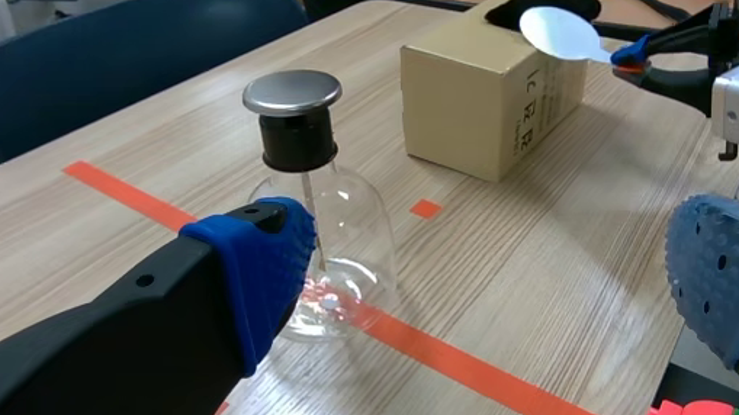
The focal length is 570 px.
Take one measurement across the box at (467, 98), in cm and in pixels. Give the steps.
True span ≈ 14.0 cm
Edges: (412, 154), (525, 41)
Apparent span = sqrt((525 - 412)^2 + (154 - 41)^2) = 160 px
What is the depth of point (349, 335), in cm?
35.5
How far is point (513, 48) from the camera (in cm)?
45.3
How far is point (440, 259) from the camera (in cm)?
41.0
